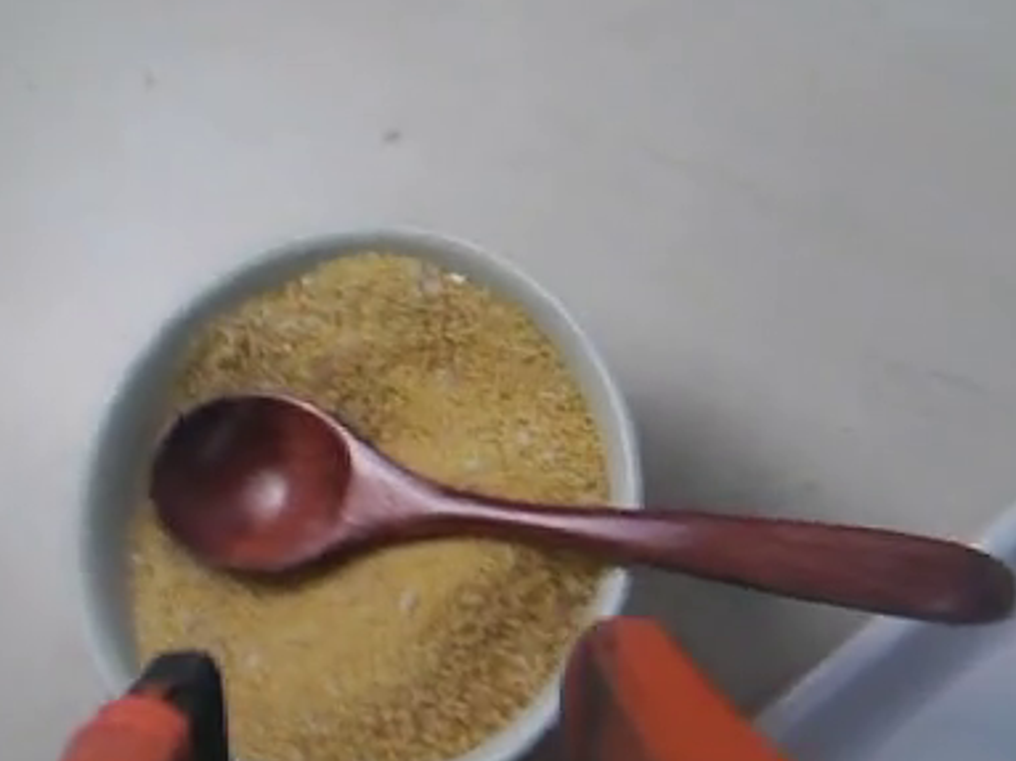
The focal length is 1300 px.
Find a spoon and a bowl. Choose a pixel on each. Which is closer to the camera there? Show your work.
Spoon: at (608, 528), depth: about 24.4 cm
Bowl: at (115, 473), depth: about 29.0 cm
Compare the depths: 24.4 < 29.0
Answer: spoon
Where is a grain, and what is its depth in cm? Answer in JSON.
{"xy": [452, 377], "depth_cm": 28.1}
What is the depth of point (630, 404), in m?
0.314
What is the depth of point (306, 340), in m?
0.293
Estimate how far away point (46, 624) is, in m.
0.344
